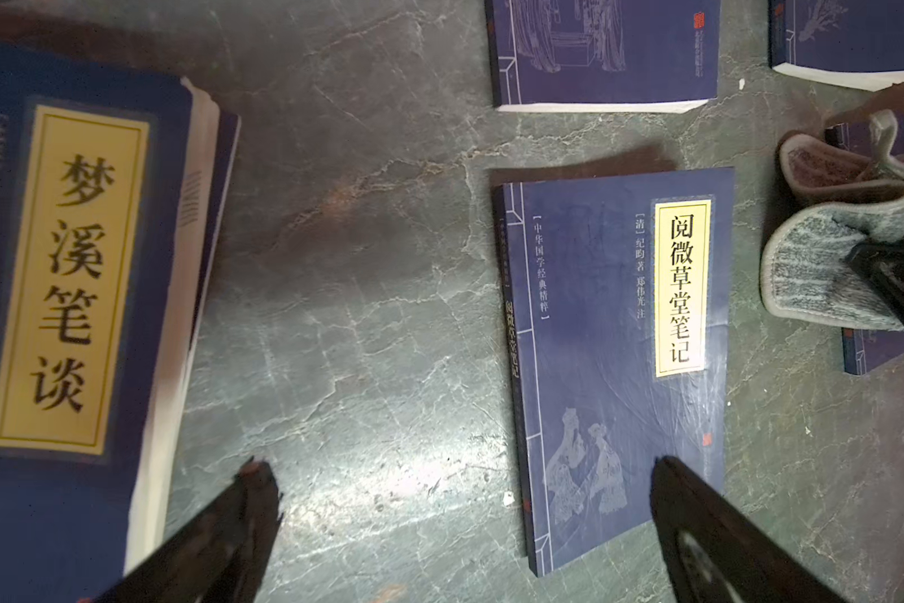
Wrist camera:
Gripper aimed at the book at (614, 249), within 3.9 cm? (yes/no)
No
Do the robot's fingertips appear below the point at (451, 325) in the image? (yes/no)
Yes
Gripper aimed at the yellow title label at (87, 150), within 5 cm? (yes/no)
No
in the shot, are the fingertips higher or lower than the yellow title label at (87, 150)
Lower
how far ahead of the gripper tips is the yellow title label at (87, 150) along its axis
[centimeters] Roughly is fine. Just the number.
5
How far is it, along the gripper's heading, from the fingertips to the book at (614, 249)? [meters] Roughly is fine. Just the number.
0.12
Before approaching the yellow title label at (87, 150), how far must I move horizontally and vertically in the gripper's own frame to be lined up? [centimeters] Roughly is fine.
left by 11, up by 7
